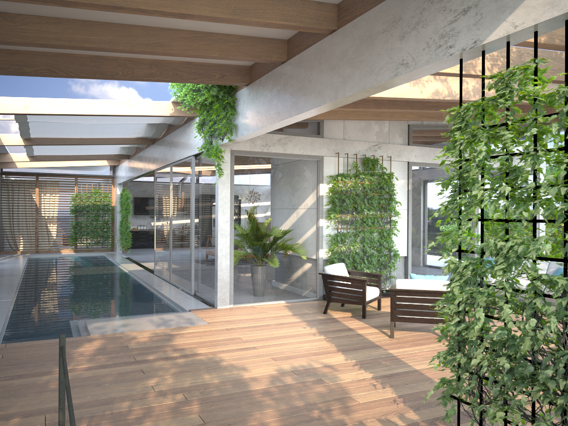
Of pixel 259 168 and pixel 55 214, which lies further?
pixel 55 214

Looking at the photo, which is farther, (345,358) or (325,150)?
(325,150)

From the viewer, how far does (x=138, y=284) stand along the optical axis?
1138 centimetres

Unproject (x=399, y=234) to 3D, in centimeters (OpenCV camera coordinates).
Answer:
(231, 44, 986)

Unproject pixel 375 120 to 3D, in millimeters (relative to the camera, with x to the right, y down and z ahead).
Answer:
(1691, -1711, 9061)

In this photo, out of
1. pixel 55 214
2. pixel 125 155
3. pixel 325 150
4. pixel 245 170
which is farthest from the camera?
pixel 55 214

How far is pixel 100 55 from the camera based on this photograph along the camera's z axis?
6.10 meters

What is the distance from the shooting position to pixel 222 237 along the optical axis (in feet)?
26.9

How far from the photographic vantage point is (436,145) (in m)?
10.3

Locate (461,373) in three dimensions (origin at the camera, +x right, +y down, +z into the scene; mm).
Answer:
(1254, 1136, 3480)

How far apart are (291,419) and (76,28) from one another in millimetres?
4175

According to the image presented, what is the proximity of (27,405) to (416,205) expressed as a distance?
792 centimetres

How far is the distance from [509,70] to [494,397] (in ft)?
6.98

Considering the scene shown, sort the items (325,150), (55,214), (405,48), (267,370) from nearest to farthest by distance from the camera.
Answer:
(405,48) → (267,370) → (325,150) → (55,214)

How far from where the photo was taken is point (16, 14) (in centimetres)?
466

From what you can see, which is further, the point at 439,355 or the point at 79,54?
the point at 79,54

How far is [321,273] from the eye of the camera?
779 centimetres

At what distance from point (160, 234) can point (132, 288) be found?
5.98ft

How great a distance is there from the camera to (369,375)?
482 centimetres

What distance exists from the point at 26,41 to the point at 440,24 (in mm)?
3774

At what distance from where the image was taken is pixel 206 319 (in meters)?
7.30

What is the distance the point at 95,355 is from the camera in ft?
17.8

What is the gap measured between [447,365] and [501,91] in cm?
192
